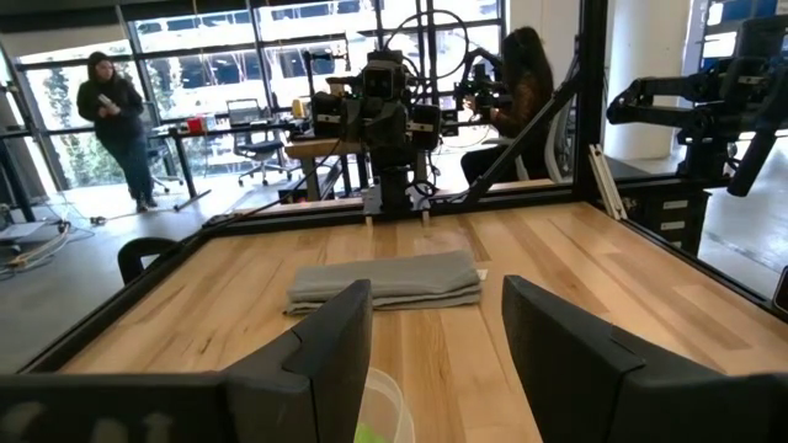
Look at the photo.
gripper tip distance to the grey cloth located at [422, 282] = 15 inches
